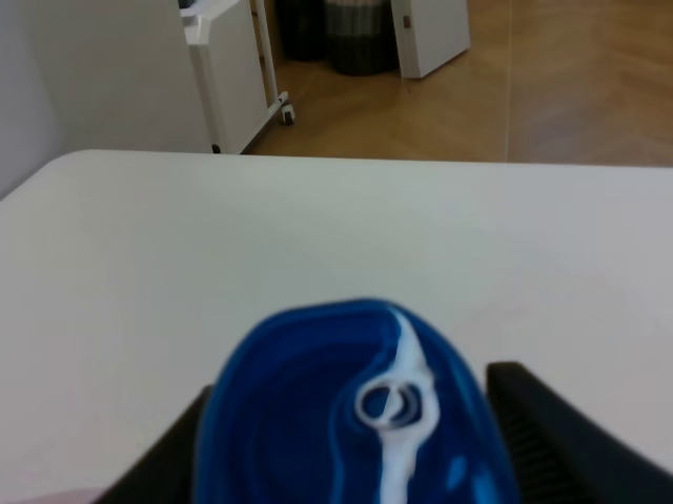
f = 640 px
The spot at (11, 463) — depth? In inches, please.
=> Maybe 11.2 inches.
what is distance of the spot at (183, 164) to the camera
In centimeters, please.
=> 53.7 centimeters or so.
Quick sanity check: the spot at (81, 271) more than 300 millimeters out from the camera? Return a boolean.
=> True
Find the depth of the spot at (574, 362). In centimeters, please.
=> Approximately 32.8 centimeters.
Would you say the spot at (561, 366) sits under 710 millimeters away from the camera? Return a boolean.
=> True
